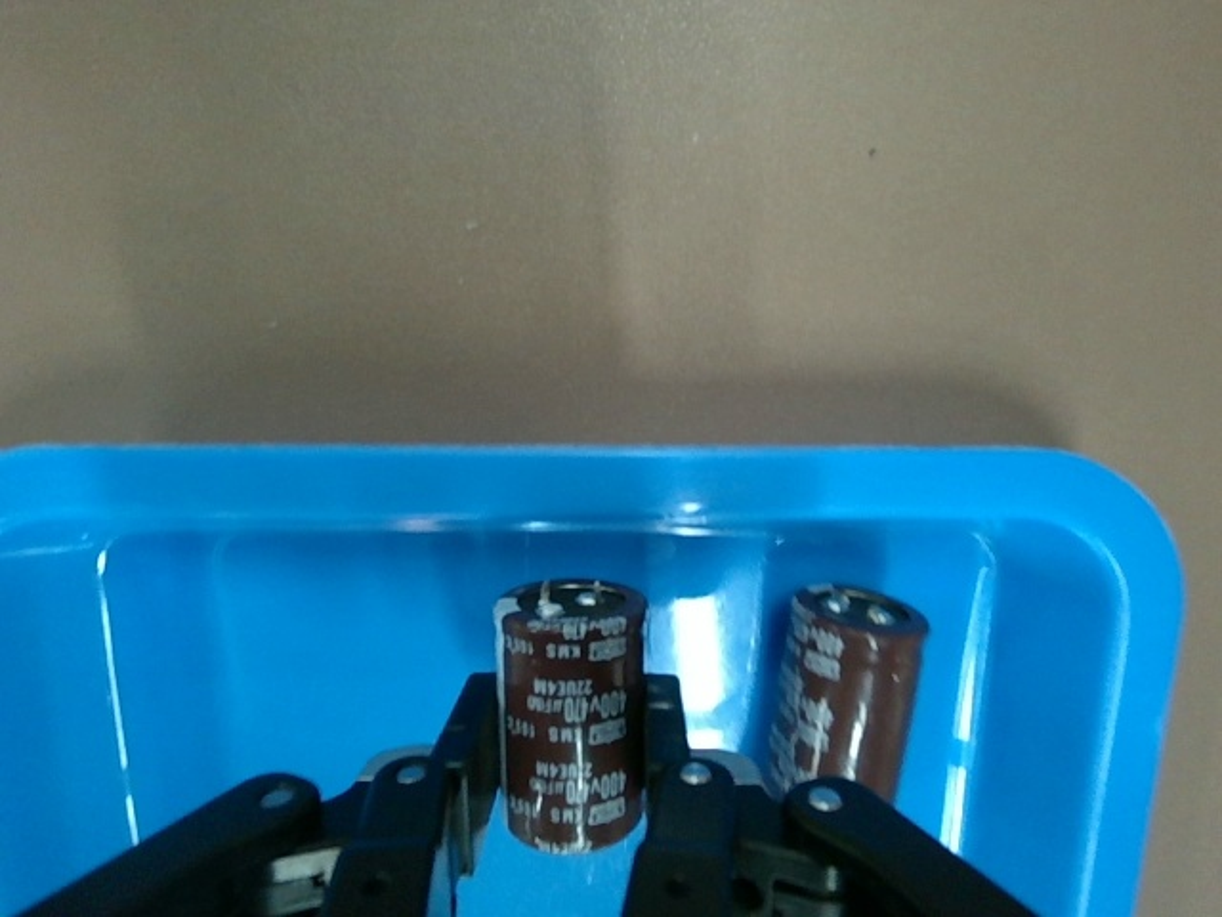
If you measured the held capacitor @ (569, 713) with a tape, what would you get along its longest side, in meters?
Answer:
Approx. 0.050 meters.
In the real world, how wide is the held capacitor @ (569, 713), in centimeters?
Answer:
Approx. 2.7 centimeters.
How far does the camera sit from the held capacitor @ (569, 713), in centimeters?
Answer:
Approx. 13.4 centimeters.
